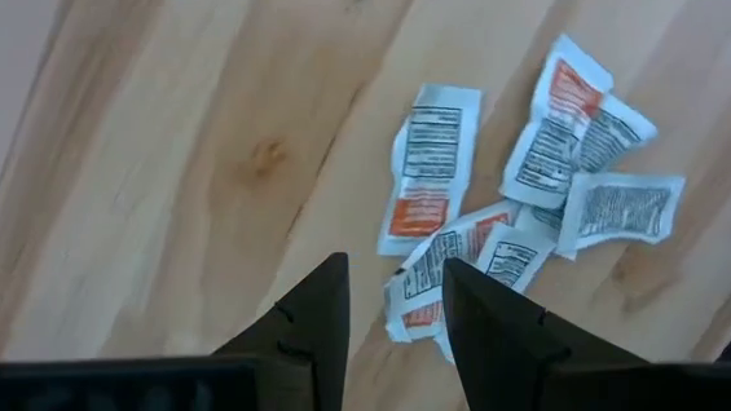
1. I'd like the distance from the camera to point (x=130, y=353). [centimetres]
14.8 cm.
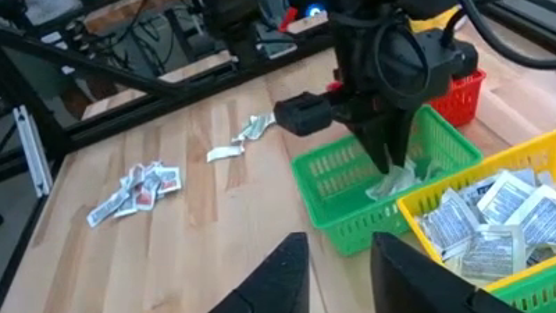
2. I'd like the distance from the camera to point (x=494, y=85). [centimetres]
53.3 cm.
